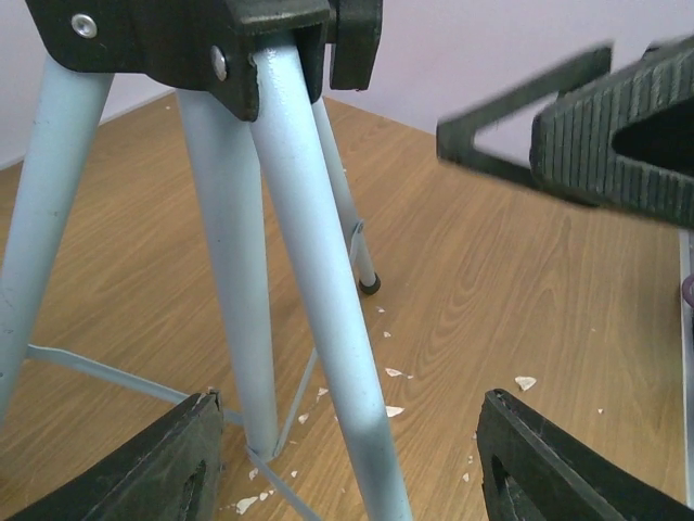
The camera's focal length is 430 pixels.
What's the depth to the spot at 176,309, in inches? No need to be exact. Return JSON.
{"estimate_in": 14}
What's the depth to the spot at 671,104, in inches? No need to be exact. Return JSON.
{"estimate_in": 3}
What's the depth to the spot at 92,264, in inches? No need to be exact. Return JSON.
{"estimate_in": 15}
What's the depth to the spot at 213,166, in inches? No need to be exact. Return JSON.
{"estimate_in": 4}
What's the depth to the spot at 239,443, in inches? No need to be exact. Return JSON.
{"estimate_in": 11}
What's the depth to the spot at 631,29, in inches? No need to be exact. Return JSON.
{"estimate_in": 19}
